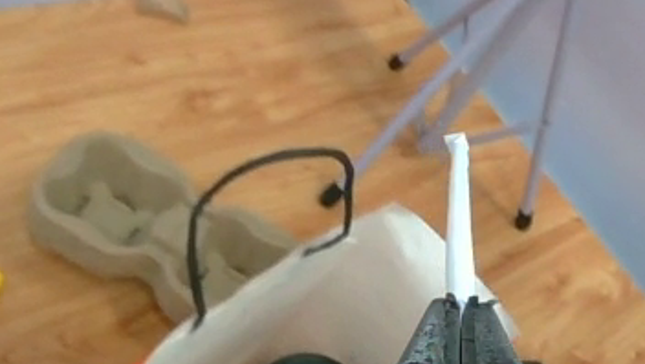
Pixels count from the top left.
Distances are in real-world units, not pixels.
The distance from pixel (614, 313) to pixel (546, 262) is 4 in.
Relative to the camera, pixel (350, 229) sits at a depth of 18 in.
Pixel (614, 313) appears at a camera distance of 34 in.
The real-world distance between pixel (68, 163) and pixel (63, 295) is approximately 4 in.
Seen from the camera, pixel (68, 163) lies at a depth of 26 in.
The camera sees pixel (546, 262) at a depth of 35 in.
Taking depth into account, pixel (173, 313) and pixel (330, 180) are 10 in apart.
